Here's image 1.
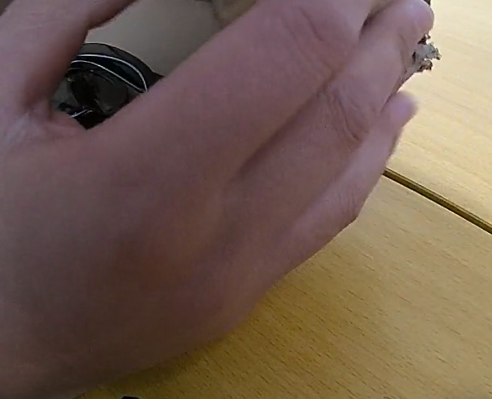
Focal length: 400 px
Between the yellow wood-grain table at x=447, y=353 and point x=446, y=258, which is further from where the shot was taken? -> Point x=446, y=258.
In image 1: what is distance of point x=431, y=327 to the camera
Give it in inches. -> 5 in.
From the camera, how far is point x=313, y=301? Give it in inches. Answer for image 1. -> 5 in.
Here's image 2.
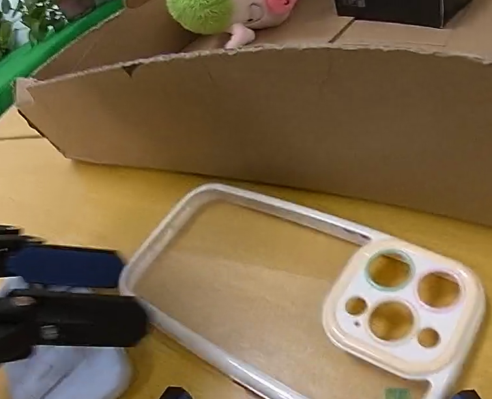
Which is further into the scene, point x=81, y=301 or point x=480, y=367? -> Point x=81, y=301.
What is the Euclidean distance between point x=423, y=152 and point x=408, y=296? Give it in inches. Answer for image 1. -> 4 in.
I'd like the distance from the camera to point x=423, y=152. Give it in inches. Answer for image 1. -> 8 in.
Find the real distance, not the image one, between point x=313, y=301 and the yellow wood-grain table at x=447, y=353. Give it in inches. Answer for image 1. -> 2 in.
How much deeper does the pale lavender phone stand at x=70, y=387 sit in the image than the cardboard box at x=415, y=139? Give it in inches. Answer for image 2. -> 1 in.
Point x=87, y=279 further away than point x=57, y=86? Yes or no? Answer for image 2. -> No.
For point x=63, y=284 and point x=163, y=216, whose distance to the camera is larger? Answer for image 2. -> Point x=163, y=216.
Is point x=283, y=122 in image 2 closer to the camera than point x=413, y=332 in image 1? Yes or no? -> No.
